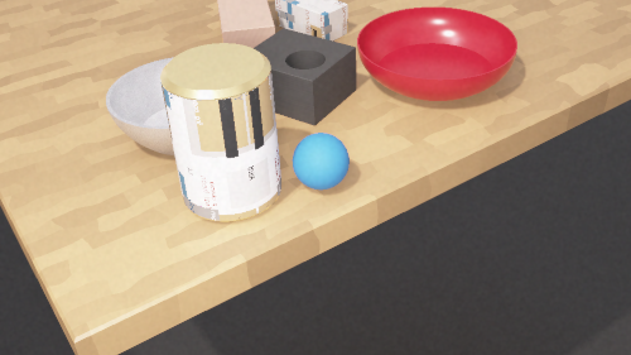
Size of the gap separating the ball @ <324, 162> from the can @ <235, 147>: 1.0 cm
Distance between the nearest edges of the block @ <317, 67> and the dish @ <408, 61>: 0.4 cm
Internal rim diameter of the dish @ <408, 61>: 14.4 cm
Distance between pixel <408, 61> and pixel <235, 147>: 26.6 cm
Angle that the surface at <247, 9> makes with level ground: 0 degrees
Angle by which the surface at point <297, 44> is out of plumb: 89 degrees
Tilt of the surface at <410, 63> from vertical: 90 degrees
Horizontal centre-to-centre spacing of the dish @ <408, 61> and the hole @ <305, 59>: 12.6 cm
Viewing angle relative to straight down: 53 degrees
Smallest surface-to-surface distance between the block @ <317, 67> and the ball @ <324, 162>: 6.0 cm
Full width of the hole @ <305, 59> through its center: 3.5 cm
